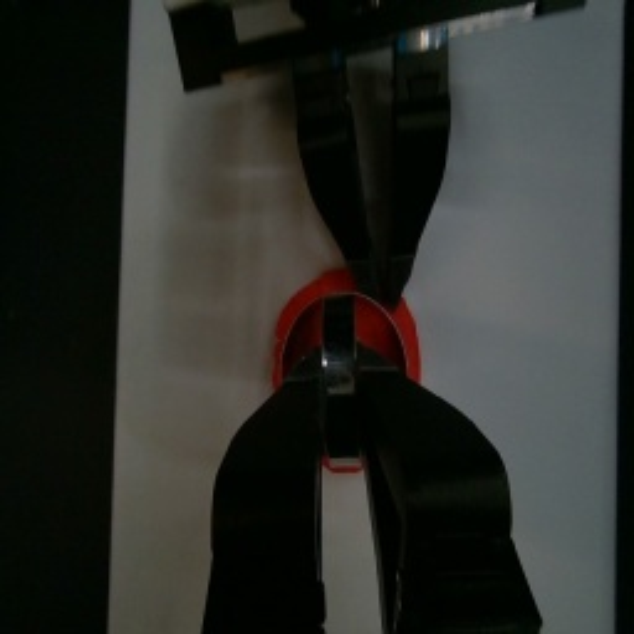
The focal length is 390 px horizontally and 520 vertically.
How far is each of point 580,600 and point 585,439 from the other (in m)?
0.056

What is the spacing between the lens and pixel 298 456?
77 millimetres

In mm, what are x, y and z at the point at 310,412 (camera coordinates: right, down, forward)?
(-1, 17, 94)

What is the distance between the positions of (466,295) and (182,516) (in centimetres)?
16.0

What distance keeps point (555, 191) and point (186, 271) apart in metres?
0.180

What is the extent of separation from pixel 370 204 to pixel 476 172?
0.052 m

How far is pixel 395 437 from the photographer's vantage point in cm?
8.1

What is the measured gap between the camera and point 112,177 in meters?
0.200

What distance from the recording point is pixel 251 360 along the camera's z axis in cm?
19.0

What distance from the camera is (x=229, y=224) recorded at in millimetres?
192

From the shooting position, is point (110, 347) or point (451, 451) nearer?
point (451, 451)

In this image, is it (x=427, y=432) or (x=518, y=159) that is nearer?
(x=427, y=432)

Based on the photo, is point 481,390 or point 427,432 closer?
point 427,432

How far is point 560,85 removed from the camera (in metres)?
0.183

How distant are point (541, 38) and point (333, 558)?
0.702ft

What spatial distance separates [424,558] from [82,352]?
194 millimetres

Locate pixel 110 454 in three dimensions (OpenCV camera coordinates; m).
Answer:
(-0.105, 0.053, 0.198)

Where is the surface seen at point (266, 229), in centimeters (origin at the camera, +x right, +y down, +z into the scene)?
(-2.4, -3.3, 19.2)

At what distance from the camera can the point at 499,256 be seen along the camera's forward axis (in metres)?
0.183

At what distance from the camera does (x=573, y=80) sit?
0.599 feet

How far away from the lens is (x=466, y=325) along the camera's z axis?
18.4 cm
